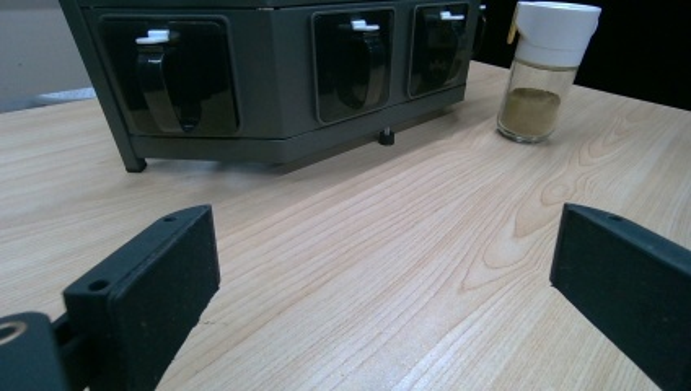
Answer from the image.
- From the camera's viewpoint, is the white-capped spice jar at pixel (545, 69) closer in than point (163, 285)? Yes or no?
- No.
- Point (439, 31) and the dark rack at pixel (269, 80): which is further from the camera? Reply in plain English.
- Farther: point (439, 31)
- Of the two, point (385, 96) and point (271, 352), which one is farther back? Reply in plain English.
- That's point (385, 96).
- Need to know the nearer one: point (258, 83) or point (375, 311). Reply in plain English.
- Point (375, 311), by the look of it.
